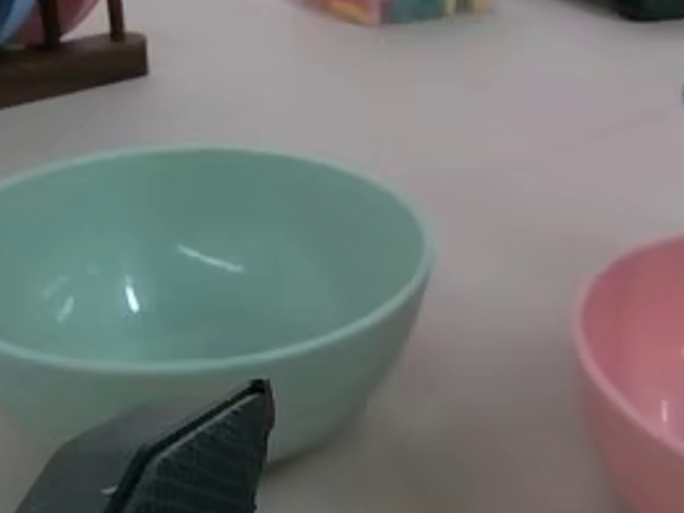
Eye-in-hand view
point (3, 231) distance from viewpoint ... 13.3 in
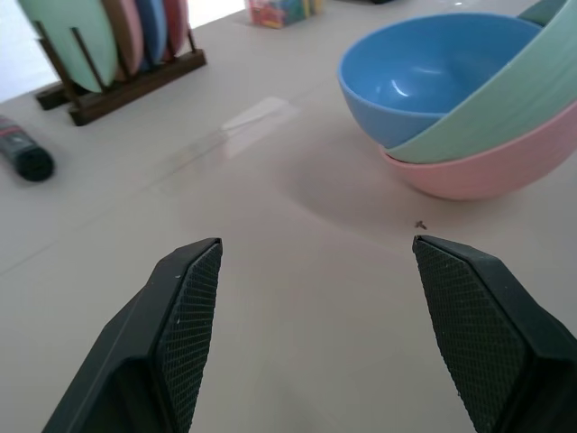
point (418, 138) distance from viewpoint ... 7.7 in
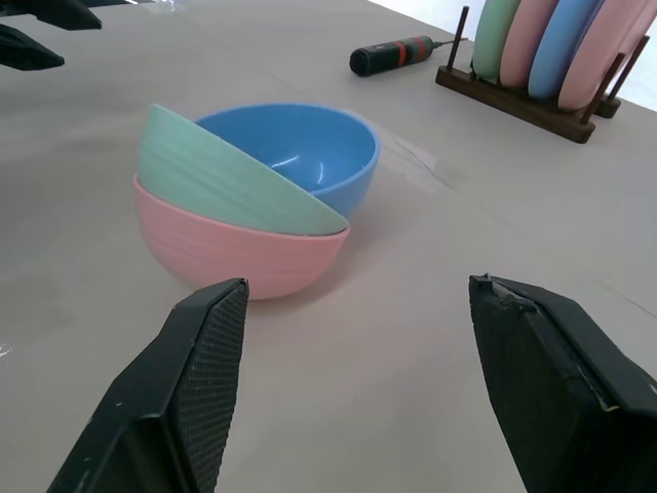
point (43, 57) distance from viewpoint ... 13.3 in
